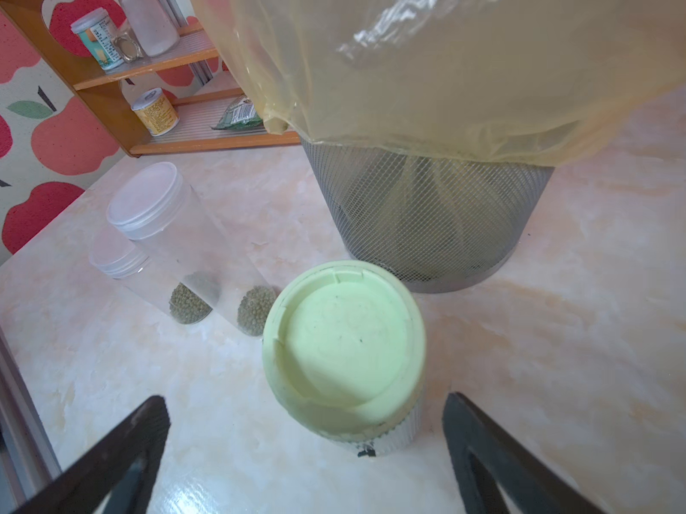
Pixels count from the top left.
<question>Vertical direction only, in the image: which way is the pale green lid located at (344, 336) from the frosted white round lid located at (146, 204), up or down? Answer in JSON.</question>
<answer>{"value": "down"}</answer>
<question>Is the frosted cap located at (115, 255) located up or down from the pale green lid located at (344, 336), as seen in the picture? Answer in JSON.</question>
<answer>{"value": "up"}</answer>
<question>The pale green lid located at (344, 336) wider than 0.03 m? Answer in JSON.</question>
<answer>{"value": true}</answer>
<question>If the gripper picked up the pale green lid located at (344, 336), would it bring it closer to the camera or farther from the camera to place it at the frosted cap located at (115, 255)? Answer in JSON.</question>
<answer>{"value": "farther"}</answer>
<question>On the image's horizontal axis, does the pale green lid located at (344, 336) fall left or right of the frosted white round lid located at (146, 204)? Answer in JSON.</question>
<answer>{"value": "right"}</answer>
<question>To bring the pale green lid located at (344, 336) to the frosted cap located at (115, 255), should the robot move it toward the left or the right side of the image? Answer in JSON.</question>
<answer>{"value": "left"}</answer>
